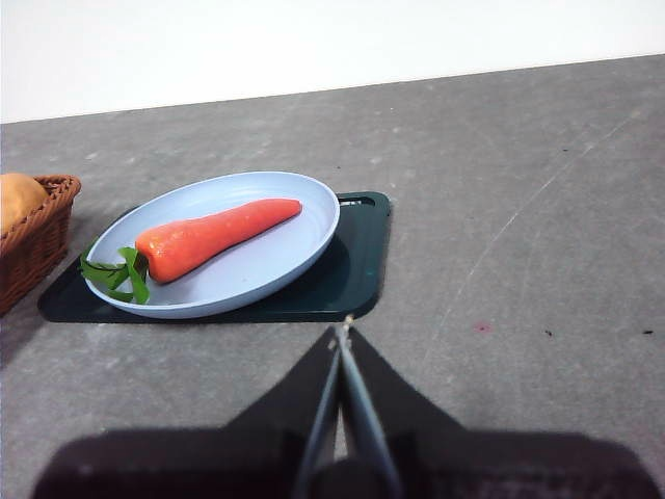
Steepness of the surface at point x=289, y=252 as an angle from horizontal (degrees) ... 1
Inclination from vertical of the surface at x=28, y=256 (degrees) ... 26
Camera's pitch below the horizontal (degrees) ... 34
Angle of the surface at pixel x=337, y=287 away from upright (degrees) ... 88
